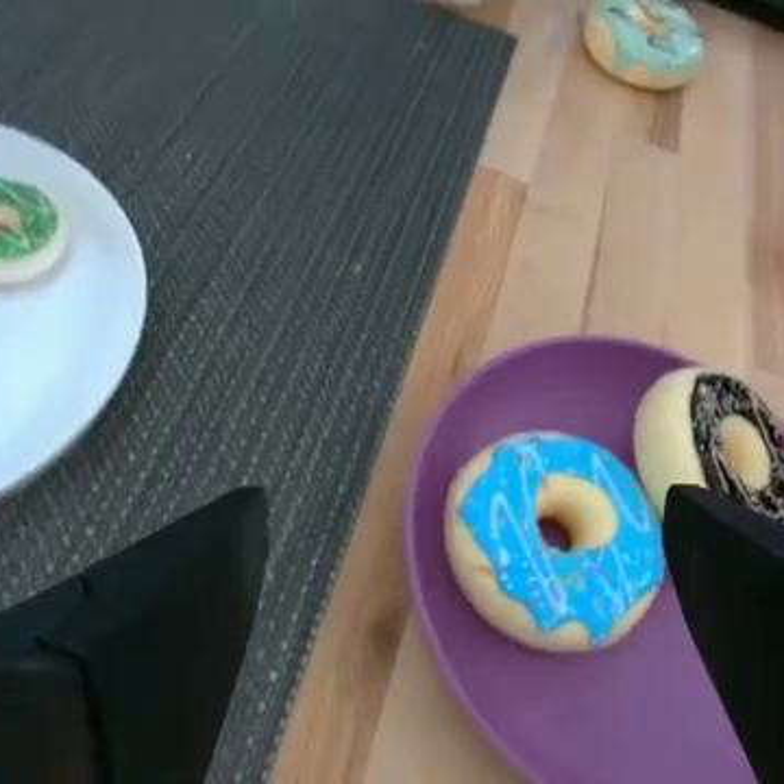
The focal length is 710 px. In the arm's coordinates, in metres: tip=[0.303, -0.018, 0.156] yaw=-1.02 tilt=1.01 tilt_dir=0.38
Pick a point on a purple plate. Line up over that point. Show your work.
Purple plate: pixel (604, 717)
Where the gripper would land: (319, 733)
Offset right in the image ≈ 0.100 m
Offset up in the image ≈ 0.008 m
Image right, in the arm's axes = (cos(yaw), sin(yaw)) = (cos(-1.02), sin(-1.02)) = (0.523, -0.852)
Image up, in the arm's axes = (-sin(yaw), cos(yaw)) = (0.852, 0.523)
Move = offset right × image right + offset up × image up = 0.100 × (0.523, -0.852) + 0.008 × (0.852, 0.523) = (0.059, -0.081) m
Target = tip + move = (0.303, -0.018) + (0.059, -0.081) = (0.362, -0.099) m
Distance to move = √(0.059² + (-0.081)²) = 0.100 m
Already lined up (within 0.02 m)? 0.100 ≥ 0.02, so no
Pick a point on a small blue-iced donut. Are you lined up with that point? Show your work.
Small blue-iced donut: pixel (560, 591)
Where the gripper would land: (319, 733)
Offset right in the image ≈ 0.073 m
Offset up in the image ≈ 0.041 m
Image right, in the arm's axes = (cos(yaw), sin(yaw)) = (cos(-1.02), sin(-1.02)) = (0.523, -0.852)
Image up, in the arm's axes = (-sin(yaw), cos(yaw)) = (0.852, 0.523)
Move = offset right × image right + offset up × image up = 0.073 × (0.523, -0.852) + 0.041 × (0.852, 0.523) = (0.073, -0.041) m
Target = tip + move = (0.303, -0.018) + (0.073, -0.041) = (0.376, -0.059) m
Distance to move = √(0.073² + (-0.041)²) = 0.084 m
Lined up (within 0.02 m)? 0.084 ≥ 0.02, so no
